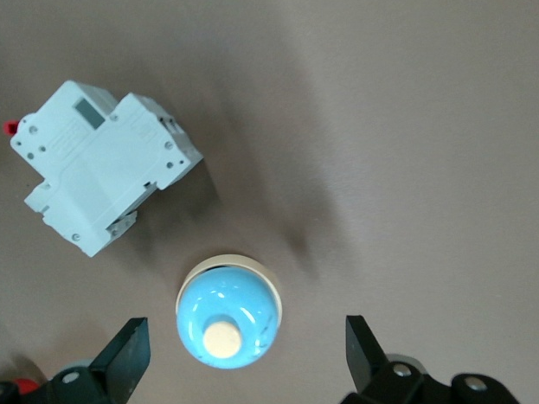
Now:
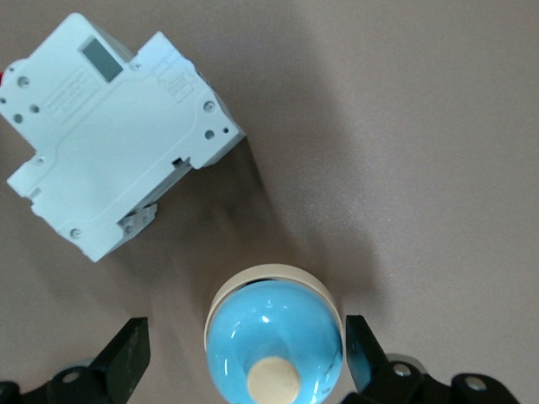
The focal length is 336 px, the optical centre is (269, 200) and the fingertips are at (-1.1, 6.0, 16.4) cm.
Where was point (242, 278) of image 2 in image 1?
[204, 265]
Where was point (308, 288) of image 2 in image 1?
[252, 272]
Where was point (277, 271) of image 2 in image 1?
[230, 260]
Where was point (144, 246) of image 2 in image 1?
[128, 242]
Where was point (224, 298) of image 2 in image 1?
[190, 280]
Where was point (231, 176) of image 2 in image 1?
[193, 187]
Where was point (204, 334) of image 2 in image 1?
[176, 306]
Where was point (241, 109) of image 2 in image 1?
[199, 137]
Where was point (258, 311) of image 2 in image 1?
[214, 290]
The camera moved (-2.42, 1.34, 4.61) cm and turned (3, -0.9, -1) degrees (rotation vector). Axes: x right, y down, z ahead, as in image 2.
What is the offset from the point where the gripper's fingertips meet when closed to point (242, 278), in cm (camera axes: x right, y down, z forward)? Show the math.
Same point in image 1: (204, 265)
Lens distortion: small
Without the rotation = (204, 265) rotated by (-3, 0.9, 1) degrees = (207, 282)
Shift in x = 207 − 242 = -35 px
Pixels from centre = 207 − 269 = -62 px
Depth = (focal length × move right − pixels from centre × move ahead) ÷ shift = (336 × (-2.42) − (-62) × 4.61) ÷ (-35) = (-813.12 − (-285.82)) ÷ (-35) = -527.3 ÷ (-35) = 15.1 cm
Right of the camera = (x − centre x) × depth ÷ focal length = (242 − 269) × 15.1 ÷ 336 = -1.2 cm
Down from the camera = (y − centre y) × depth ÷ focal length = (278 − 200) × 15.1 ÷ 336 = 3.5 cm
Offset = (right, down, depth) − fingertips = (-1.2, 3.5, 15.1) − (-1.1, 6.0, 16.4) = (-0.1, -2.5, -1.3) cm
Between the fingers? no
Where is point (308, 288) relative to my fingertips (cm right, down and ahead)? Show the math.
Same point in image 1: (252, 272)
Lens distortion: small
Without the rotation = (252, 272) rotated by (-3, 0.9, 1) degrees = (256, 290)
Shift in x = 256 − 308 = -52 px
Pixels from centre = 256 − 269 = -13 px
Depth = (focal length × move right − pixels from centre × move ahead) ÷ shift = (336 × (-2.42) − (-13) × 4.61) ÷ (-52) = (-813.12 − (-59.93)) ÷ (-52) = -753.19 ÷ (-52) = 14.5 cm
Right of the camera = (x − centre x) × depth ÷ focal length = (308 − 269) × 14.5 ÷ 336 = 1.7 cm
Down from the camera = (y − centre y) × depth ÷ focal length = (288 − 200) × 14.5 ÷ 336 = 3.8 cm
Offset = (right, down, depth) − fingertips = (1.7, 3.8, 14.5) − (-1.1, 6.0, 16.4) = (2.8, -2.2, -1.9) cm
Between the fingers? no
